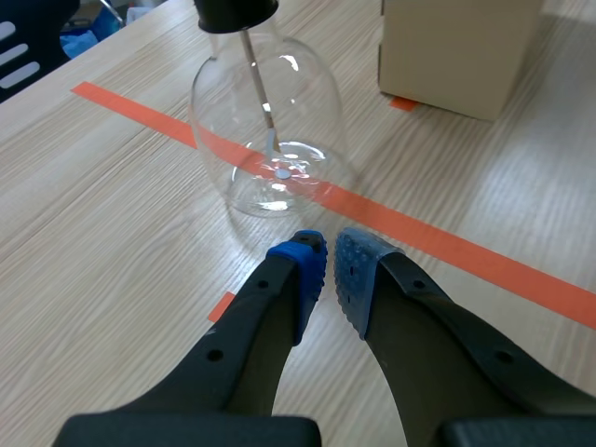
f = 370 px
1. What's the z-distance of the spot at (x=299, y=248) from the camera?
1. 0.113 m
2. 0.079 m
1
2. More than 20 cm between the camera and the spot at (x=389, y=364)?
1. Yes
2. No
2
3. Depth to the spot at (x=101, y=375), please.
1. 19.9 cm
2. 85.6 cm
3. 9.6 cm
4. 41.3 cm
1
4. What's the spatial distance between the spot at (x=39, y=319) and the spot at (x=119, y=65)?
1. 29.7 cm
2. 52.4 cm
1
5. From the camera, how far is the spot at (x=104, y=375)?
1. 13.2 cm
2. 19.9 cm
2
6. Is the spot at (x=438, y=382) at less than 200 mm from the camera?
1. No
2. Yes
2
